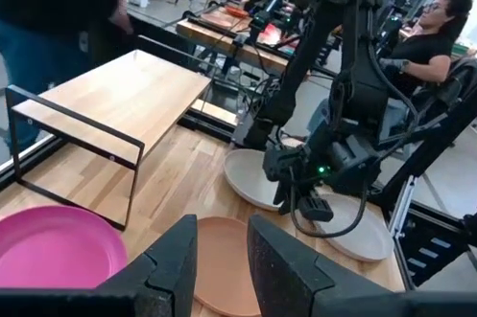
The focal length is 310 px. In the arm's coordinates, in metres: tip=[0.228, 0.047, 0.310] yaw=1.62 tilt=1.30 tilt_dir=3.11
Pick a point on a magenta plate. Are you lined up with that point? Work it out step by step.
Magenta plate: at (52, 248)
Where the gripper would land if lowered straight down: below the image
Offset right in the image ≈ -0.141 m
Offset up in the image ≈ 0.218 m
Image right, in the arm's axes = (cos(yaw), sin(yaw)) = (cos(1.62), sin(1.62)) = (-0.049, 0.999)
Image up, in the arm's axes = (-sin(yaw), cos(yaw)) = (-0.999, -0.049)
Move = offset right × image right + offset up × image up = -0.141 × (-0.049, 0.999) + 0.218 × (-0.999, -0.049) = (-0.211, -0.152) m
New position = tip + move = (0.228, 0.047) + (-0.211, -0.152) = (0.017, -0.105) m
Length of the move = √((-0.211)² + (-0.152)²) = 0.260 m
Lined up (within 0.02 m)? 0.260 ≥ 0.02, so no
